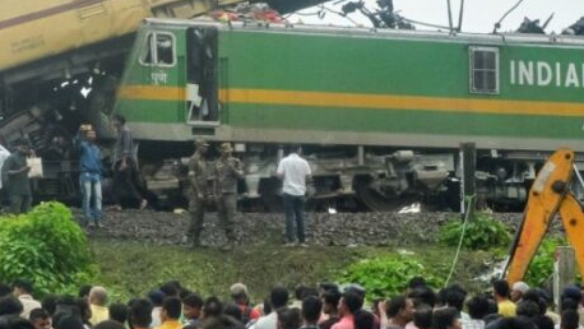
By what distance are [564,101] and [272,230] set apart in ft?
21.6

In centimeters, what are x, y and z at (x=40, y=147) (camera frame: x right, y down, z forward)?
(-360, -25, 2533)

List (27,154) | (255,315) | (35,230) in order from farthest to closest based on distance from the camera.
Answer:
(27,154) → (35,230) → (255,315)

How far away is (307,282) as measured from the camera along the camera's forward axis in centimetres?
2073

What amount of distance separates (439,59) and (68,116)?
567 cm

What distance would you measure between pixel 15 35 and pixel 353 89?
16.5 ft

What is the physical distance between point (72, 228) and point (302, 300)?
8286 mm

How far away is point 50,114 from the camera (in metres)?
26.0

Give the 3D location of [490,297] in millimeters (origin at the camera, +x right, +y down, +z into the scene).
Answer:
(1355, 910, 12038)

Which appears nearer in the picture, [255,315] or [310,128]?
[255,315]

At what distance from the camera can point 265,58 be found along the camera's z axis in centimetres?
2561

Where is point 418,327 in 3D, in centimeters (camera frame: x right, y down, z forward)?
(81, 104, 1131)

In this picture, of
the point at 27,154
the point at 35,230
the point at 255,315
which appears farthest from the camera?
the point at 27,154

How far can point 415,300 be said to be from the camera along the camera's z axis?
40.8 ft

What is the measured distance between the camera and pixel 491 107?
27139mm

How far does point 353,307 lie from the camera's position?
1154 cm

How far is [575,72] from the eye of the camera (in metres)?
27.8

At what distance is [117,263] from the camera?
20711 millimetres

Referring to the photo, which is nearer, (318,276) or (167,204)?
(318,276)

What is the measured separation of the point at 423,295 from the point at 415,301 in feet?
1.21

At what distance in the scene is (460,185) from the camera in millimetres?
27019

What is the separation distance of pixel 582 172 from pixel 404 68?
3.52 m
